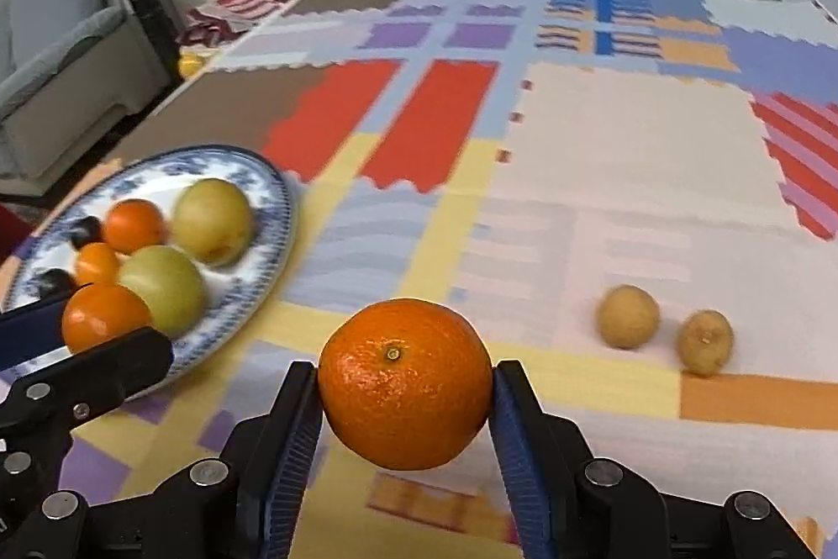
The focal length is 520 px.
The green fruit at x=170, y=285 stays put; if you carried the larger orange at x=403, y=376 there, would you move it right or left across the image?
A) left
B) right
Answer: A) left
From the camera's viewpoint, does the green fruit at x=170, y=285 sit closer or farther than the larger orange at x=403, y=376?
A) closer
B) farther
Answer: B) farther
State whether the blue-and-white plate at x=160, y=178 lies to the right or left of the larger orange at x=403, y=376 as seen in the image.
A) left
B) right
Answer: A) left
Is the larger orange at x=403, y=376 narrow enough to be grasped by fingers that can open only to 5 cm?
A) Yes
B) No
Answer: A) Yes
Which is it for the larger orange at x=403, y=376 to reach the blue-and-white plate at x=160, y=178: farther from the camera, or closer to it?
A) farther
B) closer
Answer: A) farther
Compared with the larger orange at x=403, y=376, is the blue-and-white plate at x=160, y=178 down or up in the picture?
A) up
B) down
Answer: A) up
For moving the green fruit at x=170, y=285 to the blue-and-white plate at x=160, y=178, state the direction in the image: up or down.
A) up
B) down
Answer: A) up
